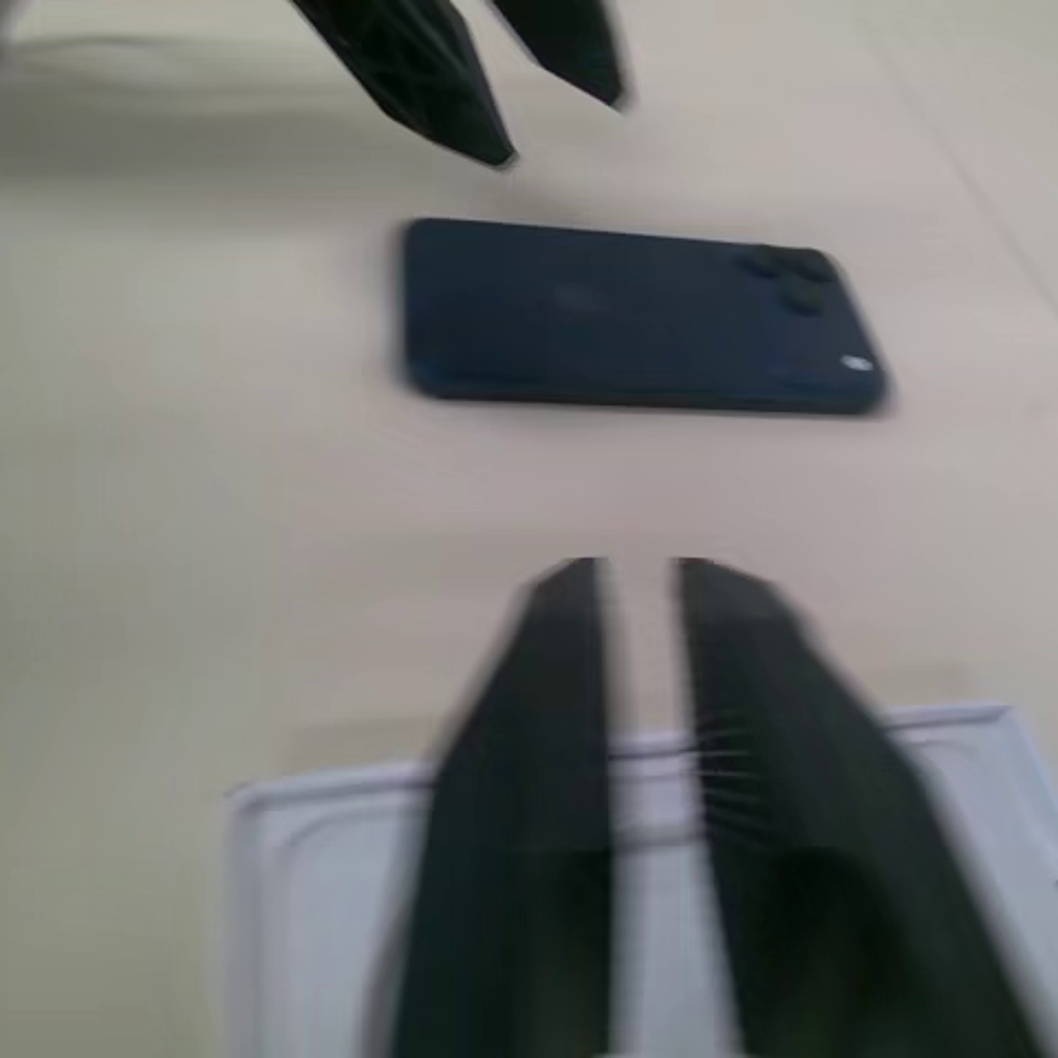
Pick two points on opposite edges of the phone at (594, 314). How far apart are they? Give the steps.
True span ≈ 14.5 cm
Endpoints: (403, 307), (861, 325)
Span in pixels = √((861 − 403)² + (325 − 307)²) = 458 px
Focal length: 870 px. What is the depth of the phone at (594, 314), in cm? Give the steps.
Distance from the camera = focal length × true span / span in pixels = 870 × 14.5 / 458 = 27.5 cm
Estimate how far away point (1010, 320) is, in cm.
31.2
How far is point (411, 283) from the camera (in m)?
0.25
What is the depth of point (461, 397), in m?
0.24
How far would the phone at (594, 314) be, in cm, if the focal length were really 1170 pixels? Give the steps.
Distance from the camera = focal length × true span / span in pixels = 1170 × 14.5 / 458 = 37.0 cm
